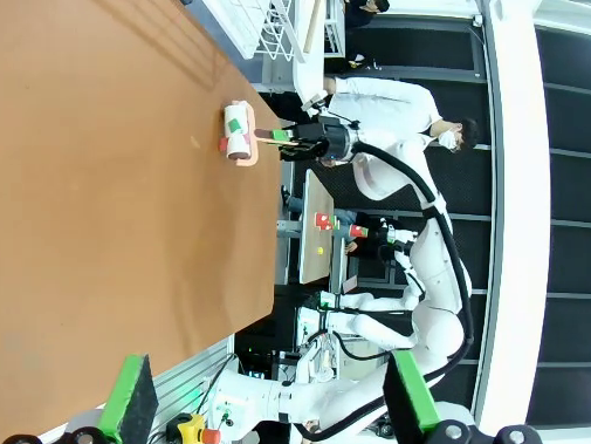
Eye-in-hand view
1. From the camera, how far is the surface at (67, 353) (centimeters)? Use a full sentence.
Seen from the camera, the surface at (67, 353) lies at a depth of 39.1 cm.
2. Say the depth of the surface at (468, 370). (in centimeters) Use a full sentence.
Looking through the camera, the surface at (468, 370) is about 313.2 cm away.
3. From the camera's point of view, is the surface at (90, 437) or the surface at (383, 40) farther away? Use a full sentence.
Comparing the surface at (90, 437) and the surface at (383, 40), the more distant object is the surface at (383, 40).
